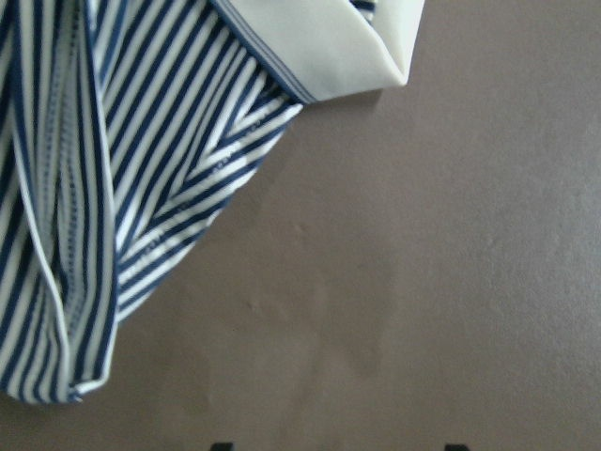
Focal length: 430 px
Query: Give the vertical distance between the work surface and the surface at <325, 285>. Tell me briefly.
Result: Its height is 0.0 in.
